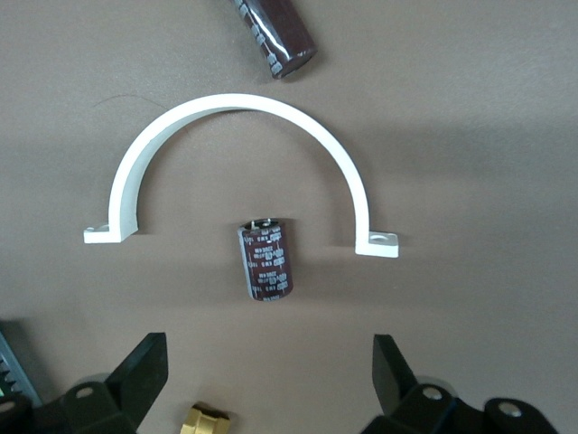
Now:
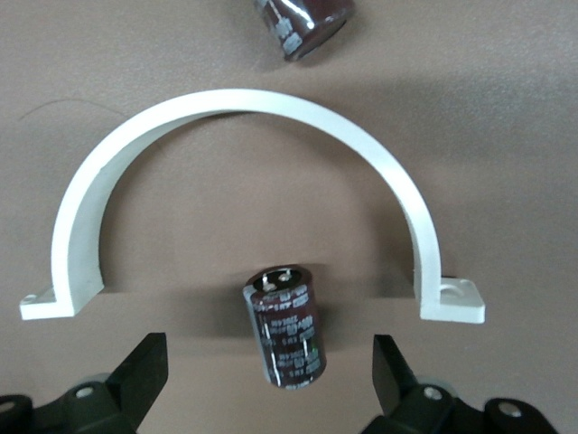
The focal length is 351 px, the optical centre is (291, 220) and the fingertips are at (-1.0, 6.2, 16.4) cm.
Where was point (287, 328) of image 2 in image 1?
[265, 255]
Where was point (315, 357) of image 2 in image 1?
[284, 279]
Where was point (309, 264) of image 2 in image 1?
[284, 218]
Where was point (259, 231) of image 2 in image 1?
[251, 193]
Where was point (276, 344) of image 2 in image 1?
[257, 266]
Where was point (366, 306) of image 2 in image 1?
[322, 251]
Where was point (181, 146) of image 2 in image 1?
[201, 130]
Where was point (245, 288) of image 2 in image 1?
[239, 229]
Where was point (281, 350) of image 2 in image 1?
[260, 270]
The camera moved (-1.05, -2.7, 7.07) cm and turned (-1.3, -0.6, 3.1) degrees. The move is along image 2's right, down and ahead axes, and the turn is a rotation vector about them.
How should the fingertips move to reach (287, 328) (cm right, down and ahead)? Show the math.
Match in image 1: (265, 255)
Lens distortion: small
Without the rotation = (265, 255) rotated by (1.3, 0.6, -3.1) degrees = (270, 248)
Disparity in y = 248 - 328 = -80 px
Pixels from centre = 248 - 220 = 28 px
Depth = (focal length * move down - pixels from centre * move ahead) / disparity = (351 * (-2.7) - 28 * 7.07) / (-80) = (-947.7 - 197.96) / (-80) = -1145.66 / (-80) = 14.3 cm
Right of the camera = (x - centre x) * depth / focal length = (287 - 291) * 14.3 / 351 = -0.2 cm
Down from the camera = (y - centre y) * depth / focal length = (328 - 220) * 14.3 / 351 = 4.4 cm
Offset = (right, down, depth) - fingertips = (-0.2, 4.4, 14.3) - (-1.0, 6.2, 16.4) = (0.8, -1.8, -2.1) cm
Is that point where the fingertips would close? no
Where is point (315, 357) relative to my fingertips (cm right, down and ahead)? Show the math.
Match in image 1: (284, 279)
Lens distortion: small
Without the rotation = (284, 279) rotated by (1.3, 0.6, -3.1) degrees = (291, 271)
Disparity in y = 271 - 357 = -86 px
Pixels from centre = 271 - 220 = 51 px
Depth = (focal length * move down - pixels from centre * move ahead) / disparity = (351 * (-2.7) - 51 * 7.07) / (-86) = (-947.7 - 360.57) / (-86) = -1308.27 / (-86) = 15.2 cm
Right of the camera = (x - centre x) * depth / focal length = (315 - 291) * 15.2 / 351 = 1.0 cm
Down from the camera = (y - centre y) * depth / focal length = (357 - 220) * 15.2 / 351 = 5.9 cm
Offset = (right, down, depth) - fingertips = (1.0, 5.9, 15.2) - (-1.0, 6.2, 16.4) = (2.0, -0.3, -1.2) cm
Is that point where the fingertips would close? maybe
